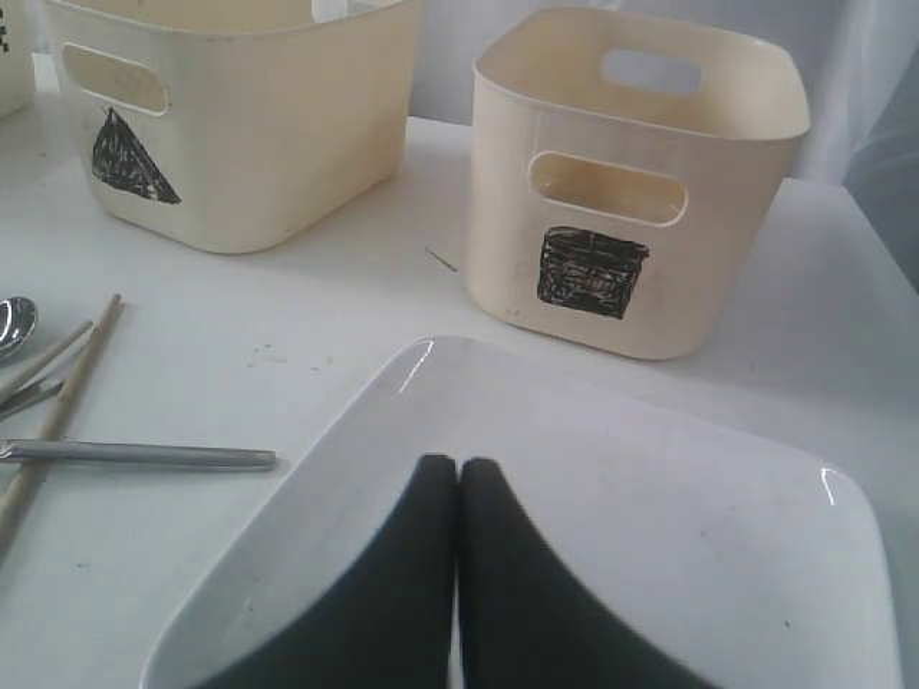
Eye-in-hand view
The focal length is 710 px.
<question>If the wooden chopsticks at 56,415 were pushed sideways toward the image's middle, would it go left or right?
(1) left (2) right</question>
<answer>2</answer>
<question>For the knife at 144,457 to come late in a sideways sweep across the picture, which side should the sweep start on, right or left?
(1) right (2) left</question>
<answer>1</answer>
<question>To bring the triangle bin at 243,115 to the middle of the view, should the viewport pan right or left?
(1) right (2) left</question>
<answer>2</answer>
